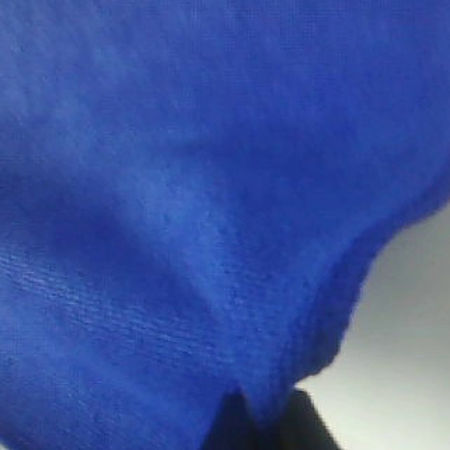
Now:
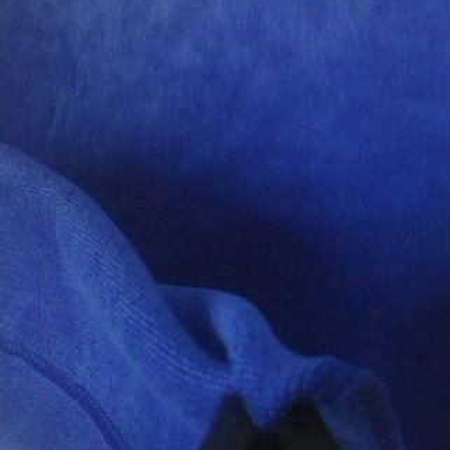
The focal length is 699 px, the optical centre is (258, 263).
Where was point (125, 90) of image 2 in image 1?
out of view
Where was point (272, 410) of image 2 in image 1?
on the gripper
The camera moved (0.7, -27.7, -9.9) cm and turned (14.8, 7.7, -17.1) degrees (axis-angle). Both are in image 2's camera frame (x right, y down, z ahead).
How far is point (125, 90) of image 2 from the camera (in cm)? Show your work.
In image 1: out of view, so can't triangulate
Depth by eye ≈ 26.3 cm
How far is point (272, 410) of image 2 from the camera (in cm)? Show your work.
In image 1: it moves with the camera, so can't triangulate
Depth by eye ≈ 10.8 cm
